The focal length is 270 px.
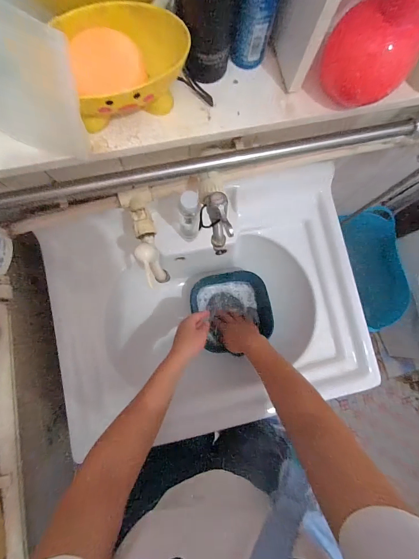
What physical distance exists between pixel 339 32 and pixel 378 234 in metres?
1.043

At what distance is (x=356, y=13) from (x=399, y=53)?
0.150 ft

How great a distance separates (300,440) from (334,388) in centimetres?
23.1

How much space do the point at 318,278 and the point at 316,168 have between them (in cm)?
23.3

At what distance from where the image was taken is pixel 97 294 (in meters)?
0.549

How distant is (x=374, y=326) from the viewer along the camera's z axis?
114.3 cm

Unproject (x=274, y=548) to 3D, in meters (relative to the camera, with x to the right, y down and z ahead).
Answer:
(0.062, 0.255, 0.259)

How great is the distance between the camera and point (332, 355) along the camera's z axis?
22.62 inches

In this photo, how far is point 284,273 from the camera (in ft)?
2.086

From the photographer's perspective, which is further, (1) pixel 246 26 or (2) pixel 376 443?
(2) pixel 376 443

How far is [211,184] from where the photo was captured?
0.397 meters

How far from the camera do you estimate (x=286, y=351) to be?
64.2cm

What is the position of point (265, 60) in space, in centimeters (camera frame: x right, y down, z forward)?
(5.3, -20.9, 26.0)

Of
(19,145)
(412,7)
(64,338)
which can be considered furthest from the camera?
(64,338)

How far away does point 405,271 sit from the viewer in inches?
42.00

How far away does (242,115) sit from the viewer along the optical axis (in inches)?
10.07

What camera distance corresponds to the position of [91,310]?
0.544 m

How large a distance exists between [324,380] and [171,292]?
0.397 m

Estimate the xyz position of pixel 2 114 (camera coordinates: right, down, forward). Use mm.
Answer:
(-180, -144, 237)

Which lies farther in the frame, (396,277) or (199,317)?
(396,277)

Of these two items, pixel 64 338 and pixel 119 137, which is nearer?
pixel 119 137

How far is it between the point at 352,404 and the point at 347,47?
1515 mm

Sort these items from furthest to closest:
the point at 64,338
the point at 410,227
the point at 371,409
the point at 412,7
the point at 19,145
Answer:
1. the point at 371,409
2. the point at 410,227
3. the point at 64,338
4. the point at 19,145
5. the point at 412,7
